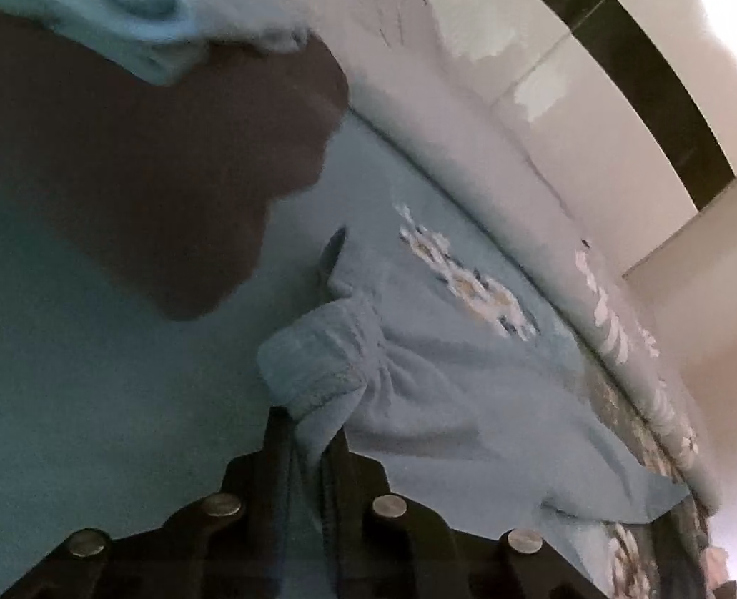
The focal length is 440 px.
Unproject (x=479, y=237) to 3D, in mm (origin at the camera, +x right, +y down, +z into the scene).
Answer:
(153, -83, 586)

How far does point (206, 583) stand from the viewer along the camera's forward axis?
59 millimetres

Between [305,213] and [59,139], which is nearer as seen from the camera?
[59,139]

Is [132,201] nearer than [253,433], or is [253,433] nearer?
[132,201]

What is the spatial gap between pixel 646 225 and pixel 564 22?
97.2 cm

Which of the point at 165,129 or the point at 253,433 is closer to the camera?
the point at 165,129

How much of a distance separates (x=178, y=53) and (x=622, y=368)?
79.6 cm

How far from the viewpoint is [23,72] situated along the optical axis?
3.94 inches

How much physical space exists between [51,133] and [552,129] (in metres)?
1.905

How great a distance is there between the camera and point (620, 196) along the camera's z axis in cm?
173.2

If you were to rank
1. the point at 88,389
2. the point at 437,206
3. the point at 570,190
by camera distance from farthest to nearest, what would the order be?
the point at 570,190
the point at 437,206
the point at 88,389

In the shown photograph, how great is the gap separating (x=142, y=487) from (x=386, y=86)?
552mm

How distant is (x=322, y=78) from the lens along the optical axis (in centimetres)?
24.3

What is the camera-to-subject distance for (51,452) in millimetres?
114

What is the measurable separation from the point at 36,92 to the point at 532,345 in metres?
0.512

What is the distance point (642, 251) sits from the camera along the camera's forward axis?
183.9cm

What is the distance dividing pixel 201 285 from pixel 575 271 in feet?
2.136

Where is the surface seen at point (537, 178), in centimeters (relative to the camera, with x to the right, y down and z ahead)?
(50.4, -34.8, 119.2)

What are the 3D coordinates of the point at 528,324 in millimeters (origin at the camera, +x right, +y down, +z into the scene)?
(200, 30, 523)

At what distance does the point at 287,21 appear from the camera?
186mm

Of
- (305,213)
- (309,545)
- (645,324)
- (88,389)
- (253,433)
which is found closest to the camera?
(88,389)

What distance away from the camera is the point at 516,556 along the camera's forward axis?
6.9cm

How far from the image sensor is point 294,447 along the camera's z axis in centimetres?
10.8
